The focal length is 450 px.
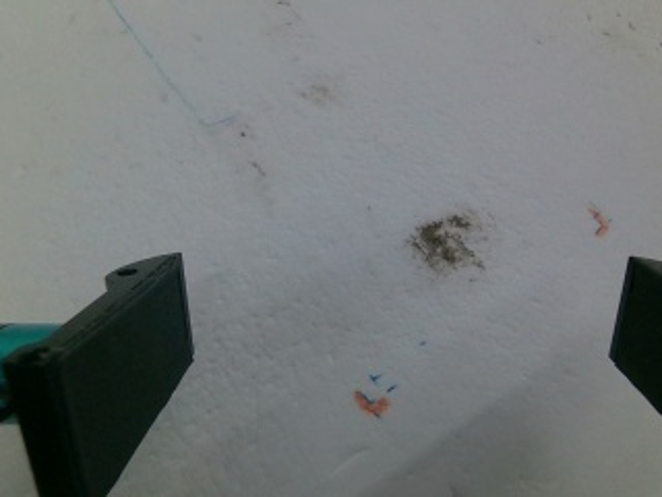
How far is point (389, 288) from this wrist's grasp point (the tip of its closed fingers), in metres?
0.016

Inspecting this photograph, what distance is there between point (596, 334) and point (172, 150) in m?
0.140

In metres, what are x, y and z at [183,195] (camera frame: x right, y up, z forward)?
(-0.044, 0.016, 0.136)

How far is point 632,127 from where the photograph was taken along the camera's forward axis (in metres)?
0.169

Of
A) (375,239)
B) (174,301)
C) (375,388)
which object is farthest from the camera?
(375,239)

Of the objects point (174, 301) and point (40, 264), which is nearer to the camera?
point (174, 301)

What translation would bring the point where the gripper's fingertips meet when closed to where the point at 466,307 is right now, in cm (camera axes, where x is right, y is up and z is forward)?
(2.2, -1.0, 1.4)

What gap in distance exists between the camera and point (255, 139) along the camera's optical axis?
14.9cm

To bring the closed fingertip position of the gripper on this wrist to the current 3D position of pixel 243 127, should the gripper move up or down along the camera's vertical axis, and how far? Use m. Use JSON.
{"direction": "up", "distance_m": 0.047}

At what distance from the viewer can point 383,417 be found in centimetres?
11.0

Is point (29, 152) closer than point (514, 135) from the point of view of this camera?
Yes

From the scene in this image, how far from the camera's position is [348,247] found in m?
0.132

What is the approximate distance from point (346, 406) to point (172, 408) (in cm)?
4.1

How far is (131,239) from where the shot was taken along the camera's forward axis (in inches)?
5.02

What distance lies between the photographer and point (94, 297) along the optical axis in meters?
0.118

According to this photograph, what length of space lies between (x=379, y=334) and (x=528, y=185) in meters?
0.077

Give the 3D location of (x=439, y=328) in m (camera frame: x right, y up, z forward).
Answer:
(0.030, -0.022, 0.122)

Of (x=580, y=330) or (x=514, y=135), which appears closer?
(x=580, y=330)

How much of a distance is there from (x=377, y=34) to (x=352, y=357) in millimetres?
136

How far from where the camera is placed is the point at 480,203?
14.4 centimetres

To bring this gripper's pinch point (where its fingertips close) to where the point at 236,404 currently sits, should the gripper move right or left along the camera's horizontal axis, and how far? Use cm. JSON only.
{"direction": "left", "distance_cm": 3.9}

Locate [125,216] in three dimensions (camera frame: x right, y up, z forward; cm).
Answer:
(-5.9, 0.9, 13.1)

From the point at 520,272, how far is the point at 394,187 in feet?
0.155

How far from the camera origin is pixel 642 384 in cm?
8.5

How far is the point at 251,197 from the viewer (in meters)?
0.138

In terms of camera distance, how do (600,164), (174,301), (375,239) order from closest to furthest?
(174,301)
(375,239)
(600,164)

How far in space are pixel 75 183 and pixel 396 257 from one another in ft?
0.318
